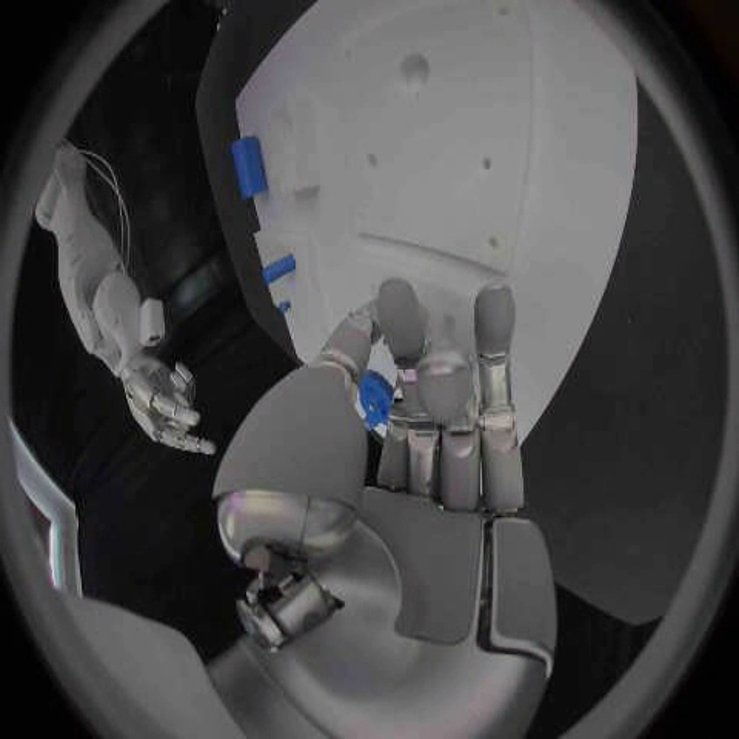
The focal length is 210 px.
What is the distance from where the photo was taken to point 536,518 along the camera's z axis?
163mm

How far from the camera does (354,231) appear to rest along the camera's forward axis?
14.1 centimetres

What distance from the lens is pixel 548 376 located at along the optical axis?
0.103 metres

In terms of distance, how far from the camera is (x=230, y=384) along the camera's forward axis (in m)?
0.918

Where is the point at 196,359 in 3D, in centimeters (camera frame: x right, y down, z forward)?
(-107.9, -5.1, 101.7)

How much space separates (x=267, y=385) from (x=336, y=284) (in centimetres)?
84.2

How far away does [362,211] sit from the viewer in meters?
0.127

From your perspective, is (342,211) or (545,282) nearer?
(545,282)

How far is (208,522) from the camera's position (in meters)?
0.524

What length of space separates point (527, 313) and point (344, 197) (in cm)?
13.4

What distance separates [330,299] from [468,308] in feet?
0.429

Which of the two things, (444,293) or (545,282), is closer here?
(545,282)

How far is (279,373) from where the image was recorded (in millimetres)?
928

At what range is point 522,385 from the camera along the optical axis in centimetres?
11.8

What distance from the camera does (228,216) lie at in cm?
28.9

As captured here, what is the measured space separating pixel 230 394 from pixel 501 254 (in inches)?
43.22

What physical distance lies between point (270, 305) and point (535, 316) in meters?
0.384

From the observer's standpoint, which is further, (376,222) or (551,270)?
(376,222)

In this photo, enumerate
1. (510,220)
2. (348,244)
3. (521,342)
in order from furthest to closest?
1. (348,244)
2. (521,342)
3. (510,220)

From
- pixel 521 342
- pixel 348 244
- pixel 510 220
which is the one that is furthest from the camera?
pixel 348 244

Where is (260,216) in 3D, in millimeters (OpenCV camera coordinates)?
(-140, -153, 214)

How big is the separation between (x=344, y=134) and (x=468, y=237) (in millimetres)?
98

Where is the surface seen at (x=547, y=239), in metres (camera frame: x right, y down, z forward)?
(0.085, -0.051, 0.074)
